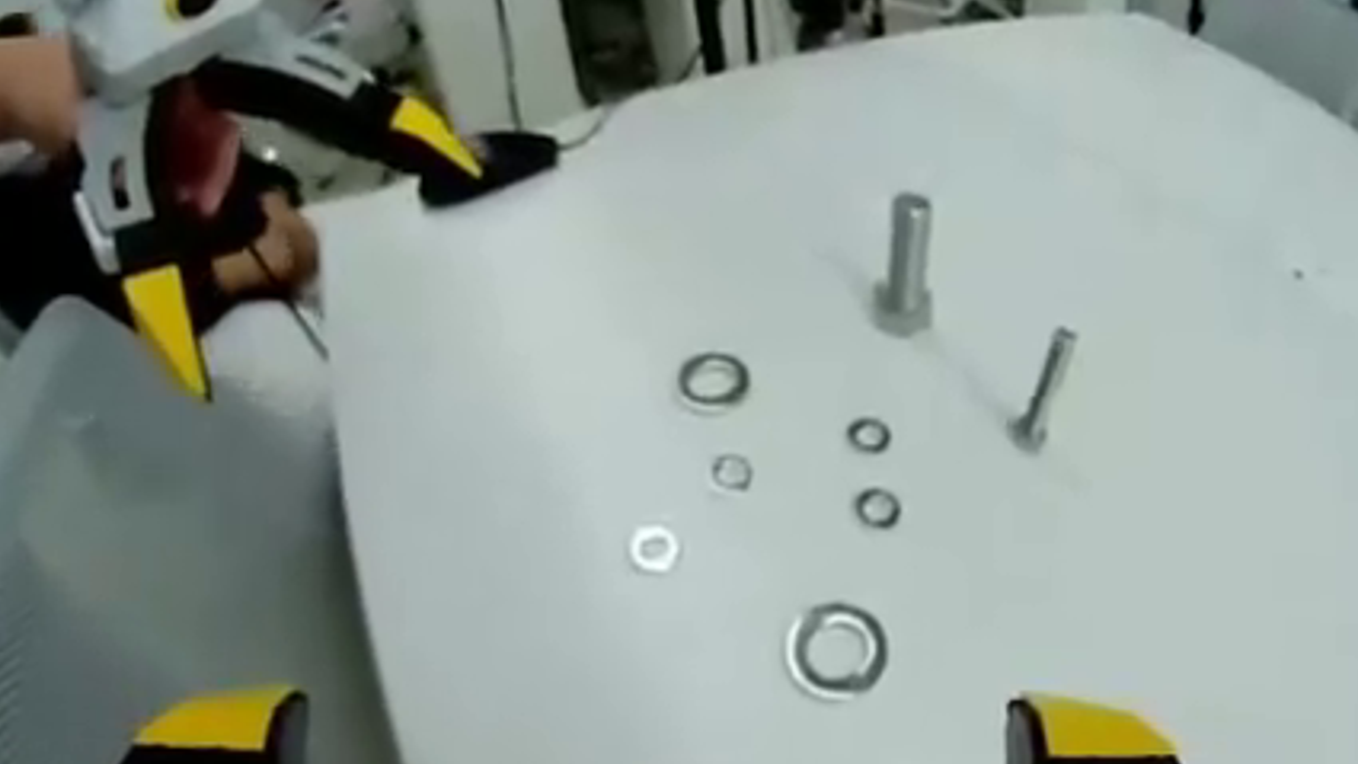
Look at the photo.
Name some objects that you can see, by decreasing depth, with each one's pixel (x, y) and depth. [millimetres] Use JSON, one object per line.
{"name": "metal washer", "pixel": [710, 382], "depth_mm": 308}
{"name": "metal bolt", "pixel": [902, 302], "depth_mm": 297}
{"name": "metal bolt", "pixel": [1030, 426], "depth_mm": 246}
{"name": "metal washer", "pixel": [854, 618], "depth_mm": 218}

